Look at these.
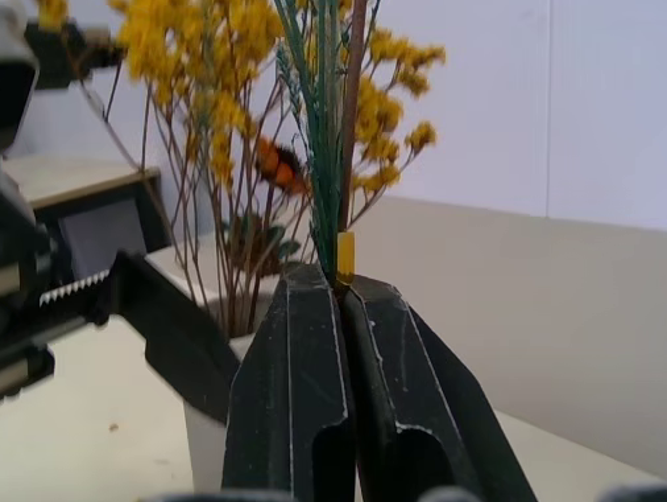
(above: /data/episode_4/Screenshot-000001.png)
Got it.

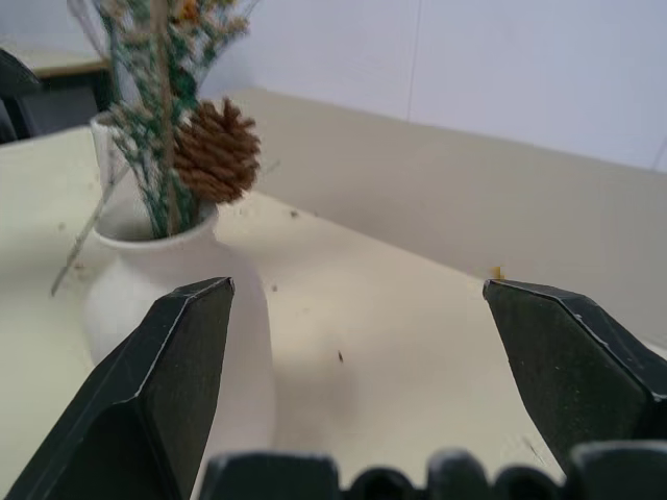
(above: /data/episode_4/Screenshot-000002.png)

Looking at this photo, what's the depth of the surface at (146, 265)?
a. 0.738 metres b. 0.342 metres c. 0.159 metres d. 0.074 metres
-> c.
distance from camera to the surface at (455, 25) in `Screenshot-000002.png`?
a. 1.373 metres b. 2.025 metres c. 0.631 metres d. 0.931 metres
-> c.
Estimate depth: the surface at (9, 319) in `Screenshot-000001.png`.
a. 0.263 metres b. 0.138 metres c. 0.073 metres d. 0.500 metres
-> b.
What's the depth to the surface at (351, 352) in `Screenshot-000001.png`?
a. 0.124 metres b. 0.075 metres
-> b.
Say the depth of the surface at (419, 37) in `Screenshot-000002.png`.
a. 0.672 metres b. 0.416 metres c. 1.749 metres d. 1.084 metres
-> a.
